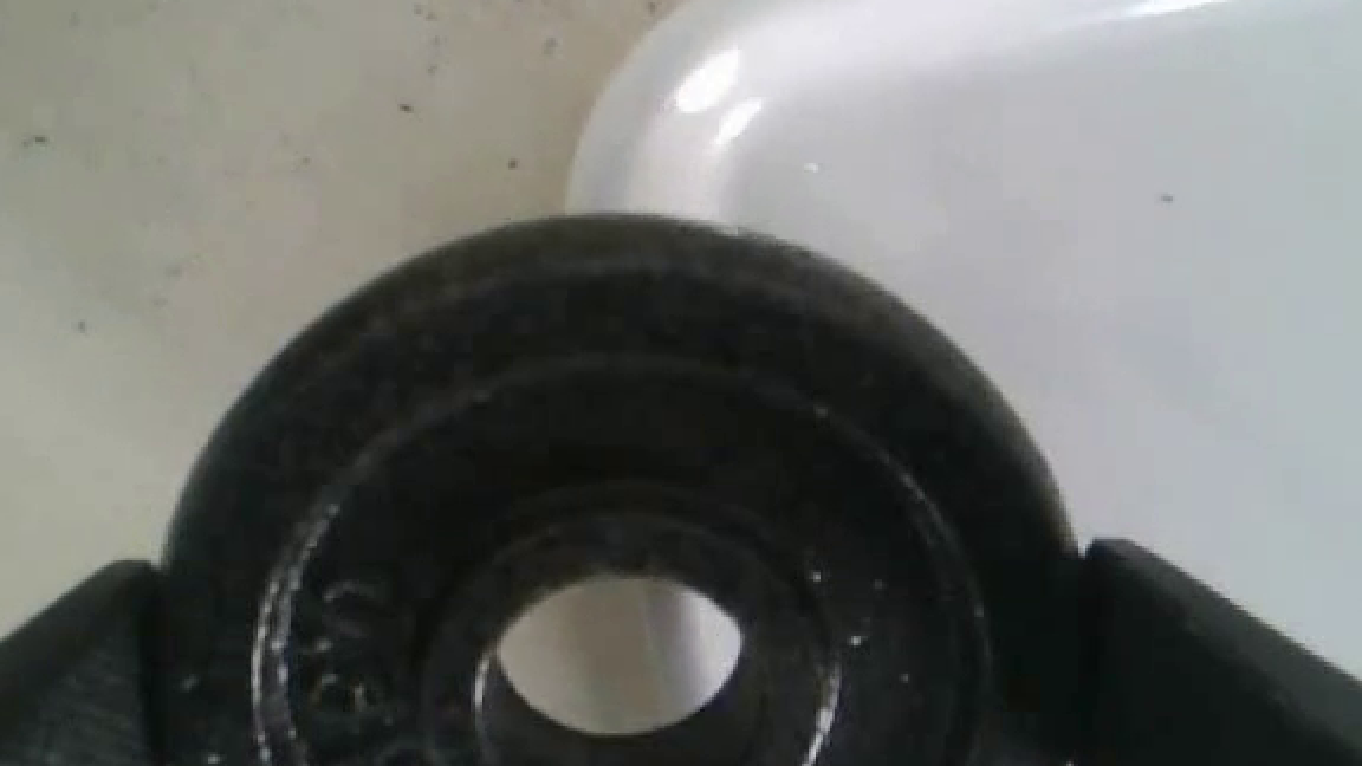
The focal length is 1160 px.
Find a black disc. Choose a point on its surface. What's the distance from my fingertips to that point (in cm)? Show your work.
Where the fingertips would meet: pixel (615, 631), depth ≈ 12.0 cm
Black disc: pixel (554, 405), depth ≈ 9.5 cm
Forward = object depth − fingertip depth = 9.5 − 12.0 = -2.5 cm
Right of the fingertips ≈ -0.5 cm
Down from the fingertips ≈ -2.5 cm
Straight-line distance = √(forward² + right² + down²) = √((-2.5)² + (-0.5)² + (-2.5)²) = 3.6 cm
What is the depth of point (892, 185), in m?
0.139
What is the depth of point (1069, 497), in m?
0.149
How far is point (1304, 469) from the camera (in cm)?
14.7
